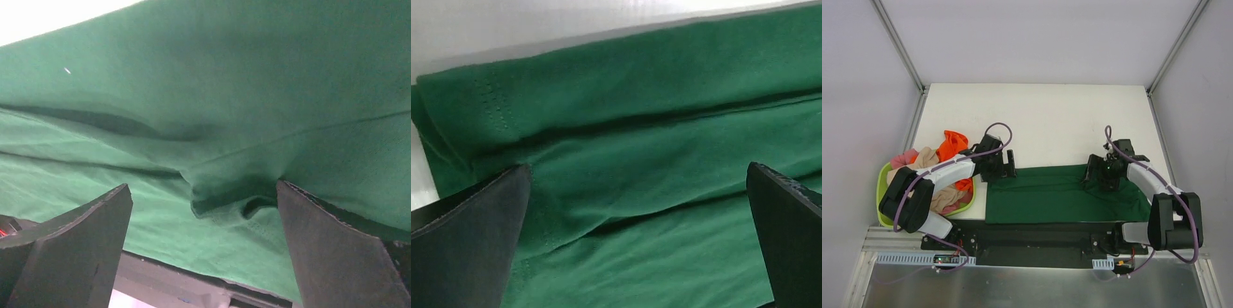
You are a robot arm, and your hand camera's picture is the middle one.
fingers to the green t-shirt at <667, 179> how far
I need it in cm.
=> 3.0
